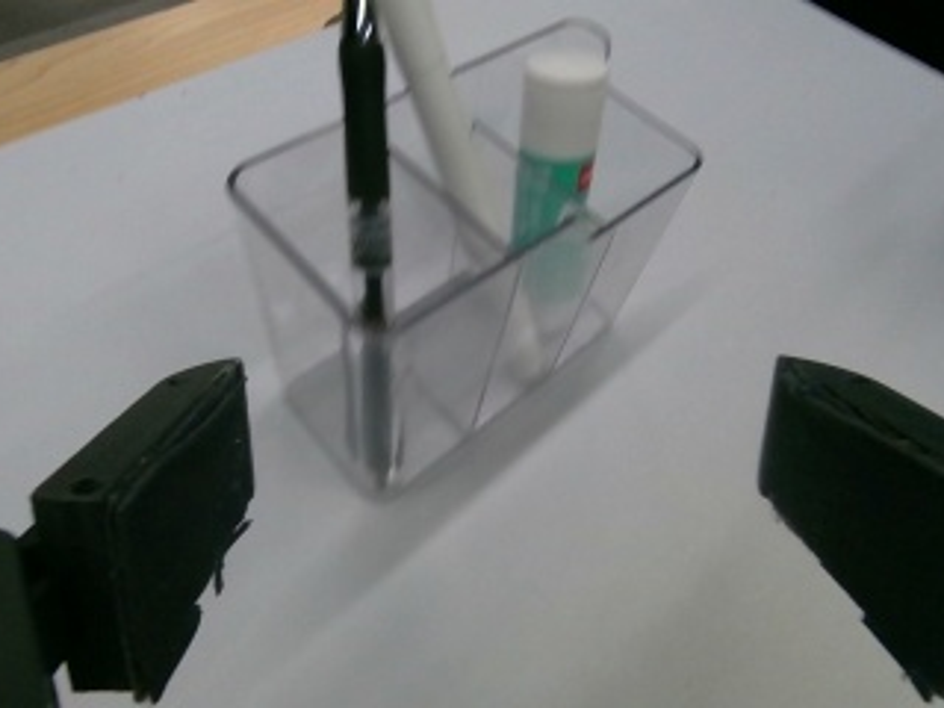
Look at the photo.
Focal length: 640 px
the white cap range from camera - 0.203 meters
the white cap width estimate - 0.026 meters
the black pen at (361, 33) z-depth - 0.151 meters
